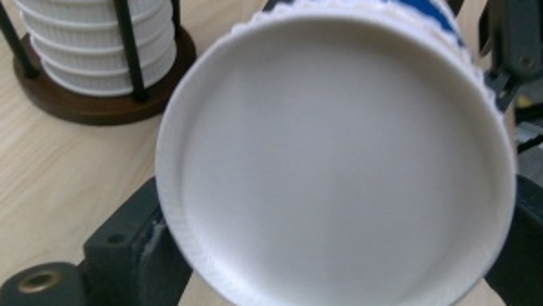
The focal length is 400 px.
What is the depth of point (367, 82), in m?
0.07
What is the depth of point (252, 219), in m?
0.07
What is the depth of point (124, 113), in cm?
22.9
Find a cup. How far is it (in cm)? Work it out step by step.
Location: (336, 170)
Edges: (179, 247), (489, 92)
Size in pixels = √((489 - 179)² + (247 - 92)²) = 347 px
True size ≈ 5.9 cm
Distance = focal length × true size / size in pixels = 400 × 5.9 / 347 = 6.8 cm
